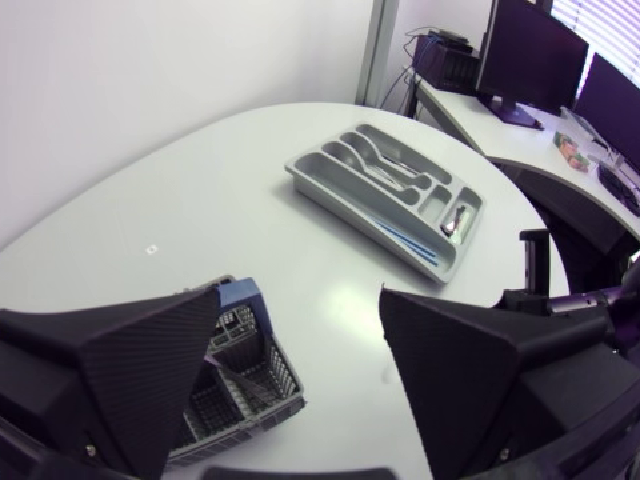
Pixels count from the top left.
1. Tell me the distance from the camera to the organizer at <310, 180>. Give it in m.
0.524 meters
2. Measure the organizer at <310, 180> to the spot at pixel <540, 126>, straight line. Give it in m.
1.300 meters
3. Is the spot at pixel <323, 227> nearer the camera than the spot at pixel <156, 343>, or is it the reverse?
The spot at pixel <156, 343>
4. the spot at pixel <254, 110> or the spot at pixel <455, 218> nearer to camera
The spot at pixel <455, 218>
